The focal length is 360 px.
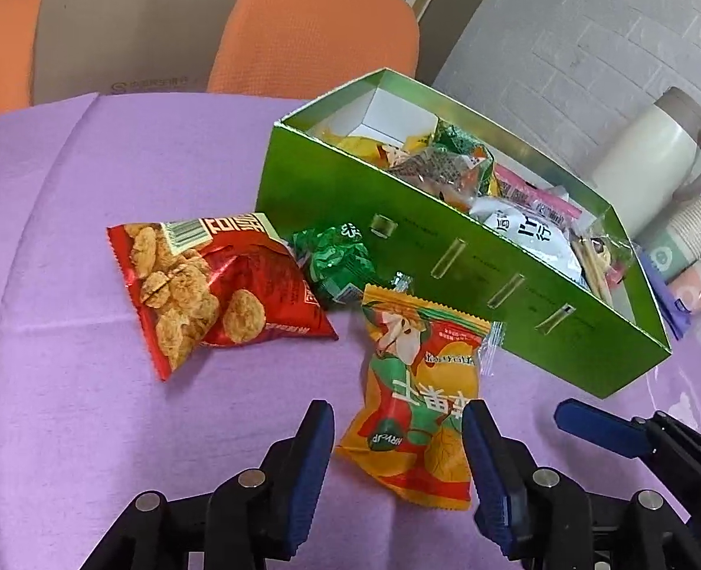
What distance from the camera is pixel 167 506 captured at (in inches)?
2.56

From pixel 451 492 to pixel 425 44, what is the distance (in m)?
1.072

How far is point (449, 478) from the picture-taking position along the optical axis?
0.421ft

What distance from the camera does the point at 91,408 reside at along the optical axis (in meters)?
0.118

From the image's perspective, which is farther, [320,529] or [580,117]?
[580,117]

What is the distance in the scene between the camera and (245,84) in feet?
1.654

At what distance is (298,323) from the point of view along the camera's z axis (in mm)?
162

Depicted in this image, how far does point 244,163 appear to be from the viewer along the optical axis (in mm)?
252

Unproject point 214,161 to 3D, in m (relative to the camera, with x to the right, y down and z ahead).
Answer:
(-0.100, -0.090, 0.243)

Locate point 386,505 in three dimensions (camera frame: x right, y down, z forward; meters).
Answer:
(0.013, 0.093, 0.134)

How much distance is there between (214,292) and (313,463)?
0.252 feet

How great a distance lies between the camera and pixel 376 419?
0.141 m

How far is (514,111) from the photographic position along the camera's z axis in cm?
69.5

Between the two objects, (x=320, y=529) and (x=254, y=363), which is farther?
(x=254, y=363)

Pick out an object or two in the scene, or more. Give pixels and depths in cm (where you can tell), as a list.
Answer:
- cream thermos (657, 154): 33.8 cm
- orange chip bag (413, 408): 14.3 cm
- paper bag (148, 0)
- red snack bag (207, 284): 13.0 cm
- green packet (335, 261): 16.3 cm
- green snack box (455, 278): 19.0 cm

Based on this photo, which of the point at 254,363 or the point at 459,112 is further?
the point at 459,112

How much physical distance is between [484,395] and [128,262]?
19.2 cm

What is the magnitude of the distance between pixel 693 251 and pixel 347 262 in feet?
1.566
